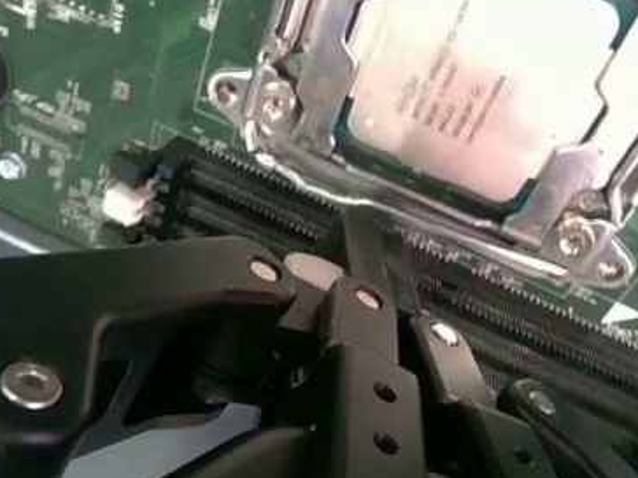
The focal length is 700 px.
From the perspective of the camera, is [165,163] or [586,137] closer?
[586,137]

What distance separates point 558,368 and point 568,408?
4.7 cm

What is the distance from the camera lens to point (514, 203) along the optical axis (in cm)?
14.8

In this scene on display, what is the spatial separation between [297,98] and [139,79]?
4.1 cm

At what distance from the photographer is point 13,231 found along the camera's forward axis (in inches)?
7.75

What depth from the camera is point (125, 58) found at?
0.536 ft

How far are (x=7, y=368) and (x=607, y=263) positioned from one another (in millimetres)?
130

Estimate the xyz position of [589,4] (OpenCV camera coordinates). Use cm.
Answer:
(4.7, -4.1, 12.4)

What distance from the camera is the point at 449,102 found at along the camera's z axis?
5.46 inches

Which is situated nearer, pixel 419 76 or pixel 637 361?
pixel 419 76

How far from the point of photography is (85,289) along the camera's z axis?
8.6 cm

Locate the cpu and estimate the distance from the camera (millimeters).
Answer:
[493,62], 133 millimeters

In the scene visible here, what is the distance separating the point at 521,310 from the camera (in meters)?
0.166

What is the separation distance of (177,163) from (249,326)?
0.209 ft

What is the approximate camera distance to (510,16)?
0.420 feet

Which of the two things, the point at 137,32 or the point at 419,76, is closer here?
the point at 419,76

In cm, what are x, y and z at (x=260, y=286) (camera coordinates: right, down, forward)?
(-0.9, 0.7, 10.8)

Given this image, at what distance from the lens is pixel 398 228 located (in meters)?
0.164
